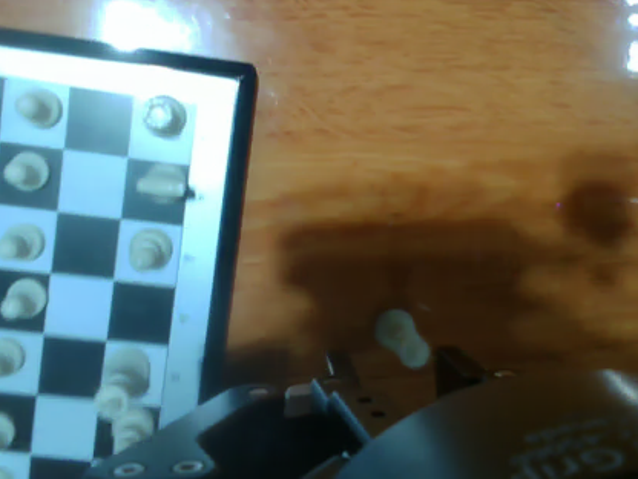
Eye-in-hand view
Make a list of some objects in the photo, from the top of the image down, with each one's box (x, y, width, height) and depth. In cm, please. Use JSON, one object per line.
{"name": "white chess piece", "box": [15, 89, 48, 40], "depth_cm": 24.1}
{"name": "white chess piece", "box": [144, 95, 43, 43], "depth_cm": 23.0}
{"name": "white chess piece", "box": [3, 152, 46, 40], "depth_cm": 23.9}
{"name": "white chess piece", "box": [136, 164, 51, 39], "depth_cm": 23.4}
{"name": "white chess piece", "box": [129, 229, 44, 43], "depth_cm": 24.9}
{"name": "white chess piece", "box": [0, 278, 48, 43], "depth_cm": 24.2}
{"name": "white chess piece", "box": [376, 309, 55, 59], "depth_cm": 27.5}
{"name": "white chess piece", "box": [95, 347, 55, 74], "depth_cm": 25.4}
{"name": "white chess piece", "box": [112, 408, 43, 46], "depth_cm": 25.4}

